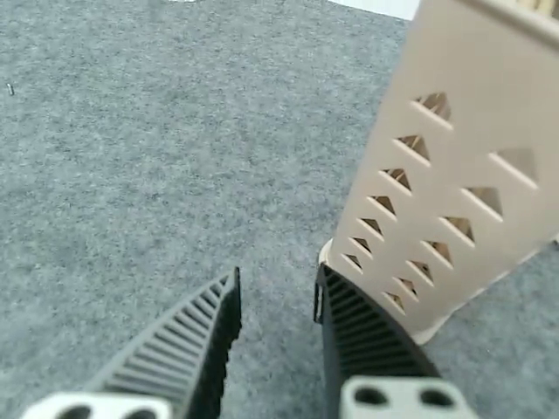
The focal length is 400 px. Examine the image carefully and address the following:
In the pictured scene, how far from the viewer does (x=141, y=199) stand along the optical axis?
0.673ft

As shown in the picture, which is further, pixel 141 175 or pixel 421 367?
pixel 141 175

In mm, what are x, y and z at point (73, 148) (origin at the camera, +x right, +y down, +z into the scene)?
(-106, -31, 217)

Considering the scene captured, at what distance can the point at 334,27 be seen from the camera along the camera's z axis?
31.4 centimetres

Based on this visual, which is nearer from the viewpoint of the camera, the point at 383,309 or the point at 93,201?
the point at 383,309

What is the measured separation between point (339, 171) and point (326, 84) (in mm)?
76

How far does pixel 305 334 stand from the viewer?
179mm

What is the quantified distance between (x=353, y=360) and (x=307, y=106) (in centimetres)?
20.3

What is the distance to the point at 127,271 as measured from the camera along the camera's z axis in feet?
0.603

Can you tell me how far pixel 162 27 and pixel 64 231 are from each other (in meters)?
0.171

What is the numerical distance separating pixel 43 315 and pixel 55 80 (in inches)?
5.79

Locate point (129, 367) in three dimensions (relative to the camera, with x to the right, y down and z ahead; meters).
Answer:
(-0.030, 0.035, 0.087)

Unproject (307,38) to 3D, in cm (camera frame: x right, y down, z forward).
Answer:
(2.9, -12.5, 30.1)

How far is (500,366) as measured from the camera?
0.185 meters

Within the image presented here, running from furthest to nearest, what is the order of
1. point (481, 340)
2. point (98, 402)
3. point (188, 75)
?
point (188, 75)
point (481, 340)
point (98, 402)

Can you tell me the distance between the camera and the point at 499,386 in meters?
0.180

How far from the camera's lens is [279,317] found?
0.182 metres

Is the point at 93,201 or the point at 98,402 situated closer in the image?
the point at 98,402

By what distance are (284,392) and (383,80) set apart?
0.723 feet

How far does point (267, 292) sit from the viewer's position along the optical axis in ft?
0.614

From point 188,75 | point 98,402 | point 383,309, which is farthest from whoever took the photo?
point 188,75

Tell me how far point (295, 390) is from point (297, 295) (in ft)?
0.135

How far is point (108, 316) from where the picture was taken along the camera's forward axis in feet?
0.565
